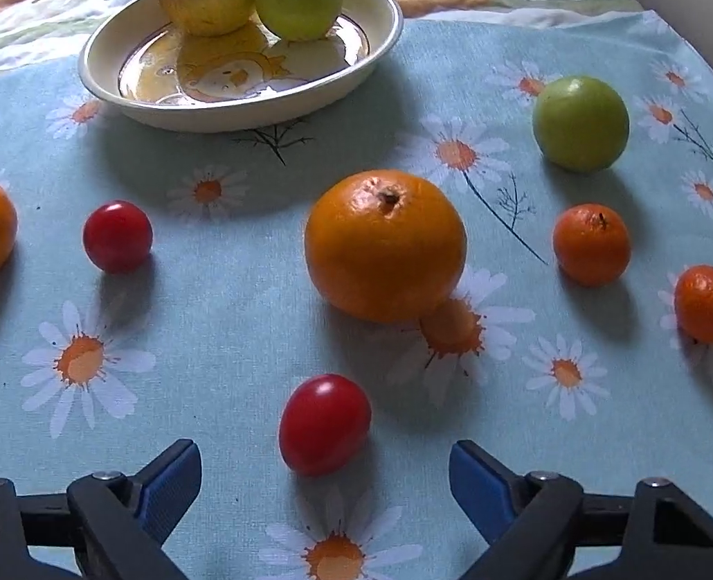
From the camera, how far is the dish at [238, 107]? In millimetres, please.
About 225 mm
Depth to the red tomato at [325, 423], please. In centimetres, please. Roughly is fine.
About 16 cm
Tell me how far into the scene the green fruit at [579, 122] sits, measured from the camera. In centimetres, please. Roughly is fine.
About 23 cm
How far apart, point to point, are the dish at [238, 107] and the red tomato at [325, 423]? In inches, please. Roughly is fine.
About 6 in
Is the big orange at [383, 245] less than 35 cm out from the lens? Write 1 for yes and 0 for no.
1
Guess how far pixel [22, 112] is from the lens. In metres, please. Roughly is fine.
About 0.29 m
